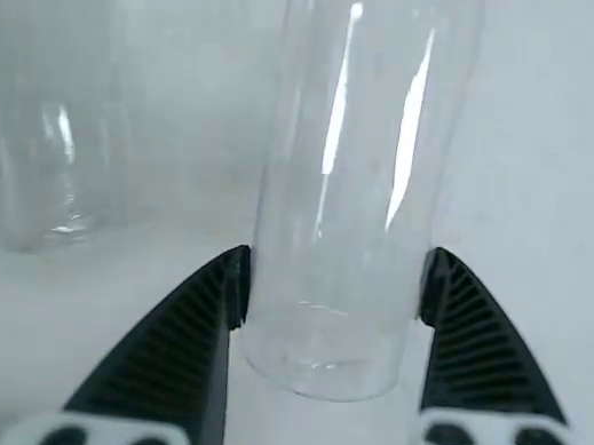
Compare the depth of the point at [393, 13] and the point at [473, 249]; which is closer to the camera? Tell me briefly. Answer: I'd say the point at [393, 13].
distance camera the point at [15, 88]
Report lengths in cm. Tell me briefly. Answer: 15.8 centimetres.
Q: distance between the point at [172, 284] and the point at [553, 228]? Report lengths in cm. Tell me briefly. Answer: Roughly 13.6 centimetres.
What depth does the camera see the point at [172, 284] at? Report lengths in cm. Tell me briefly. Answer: About 18.2 centimetres from the camera.
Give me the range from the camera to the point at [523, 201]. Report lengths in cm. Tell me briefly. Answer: The depth is 17.7 centimetres.
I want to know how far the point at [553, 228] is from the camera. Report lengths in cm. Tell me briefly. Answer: I'd say 18.0 centimetres.
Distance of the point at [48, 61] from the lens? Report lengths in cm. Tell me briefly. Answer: That's 15.7 centimetres.
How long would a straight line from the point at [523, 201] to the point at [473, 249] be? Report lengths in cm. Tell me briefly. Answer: That's roughly 2.4 centimetres.
